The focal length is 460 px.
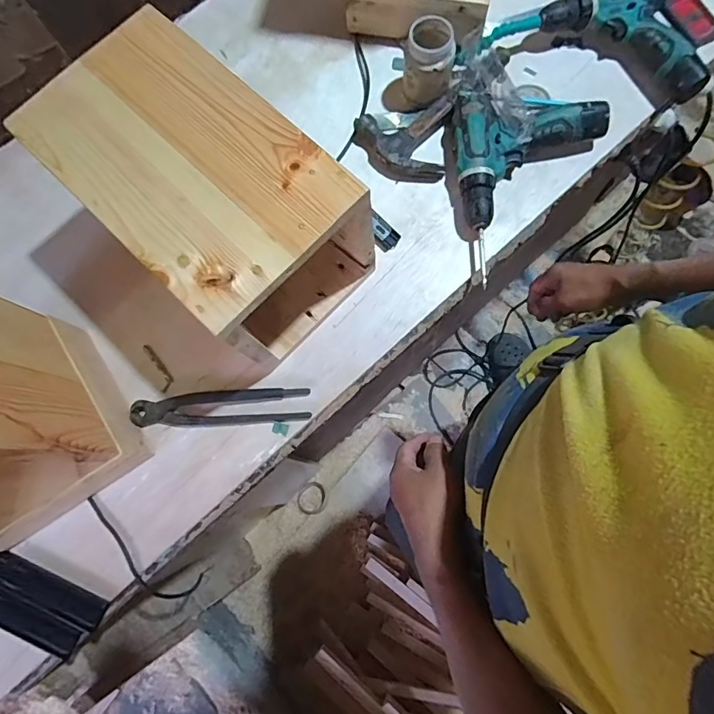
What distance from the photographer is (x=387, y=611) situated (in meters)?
1.124

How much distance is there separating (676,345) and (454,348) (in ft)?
3.707

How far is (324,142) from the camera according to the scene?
66.0 cm

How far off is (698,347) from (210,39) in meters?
0.772

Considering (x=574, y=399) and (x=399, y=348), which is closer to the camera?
(x=574, y=399)

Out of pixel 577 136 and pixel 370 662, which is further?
pixel 370 662

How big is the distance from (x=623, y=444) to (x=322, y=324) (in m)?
0.412

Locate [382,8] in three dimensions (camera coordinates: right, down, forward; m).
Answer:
(0.037, -0.492, 0.636)

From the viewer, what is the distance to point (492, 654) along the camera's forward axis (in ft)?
1.119

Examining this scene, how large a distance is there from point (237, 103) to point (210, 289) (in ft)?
0.615

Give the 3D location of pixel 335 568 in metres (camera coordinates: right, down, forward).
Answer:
(-0.054, 0.547, 1.189)

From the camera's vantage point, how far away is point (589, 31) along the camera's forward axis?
0.643 m

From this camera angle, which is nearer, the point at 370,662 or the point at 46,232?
the point at 46,232

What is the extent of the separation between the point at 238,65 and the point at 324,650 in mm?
1144

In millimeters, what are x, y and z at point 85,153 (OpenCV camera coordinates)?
(-255, -192, 431)

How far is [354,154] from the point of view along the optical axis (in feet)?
2.136

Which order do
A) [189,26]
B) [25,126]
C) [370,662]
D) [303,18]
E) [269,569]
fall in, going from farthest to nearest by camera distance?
1. [269,569]
2. [370,662]
3. [303,18]
4. [189,26]
5. [25,126]

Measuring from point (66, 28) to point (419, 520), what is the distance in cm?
102.7

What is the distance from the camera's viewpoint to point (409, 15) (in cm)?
63.5

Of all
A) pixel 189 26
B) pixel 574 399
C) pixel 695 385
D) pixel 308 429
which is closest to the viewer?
pixel 695 385

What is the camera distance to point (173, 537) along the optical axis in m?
0.556

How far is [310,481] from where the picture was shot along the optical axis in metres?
1.290

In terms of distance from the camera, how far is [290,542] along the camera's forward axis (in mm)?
1234
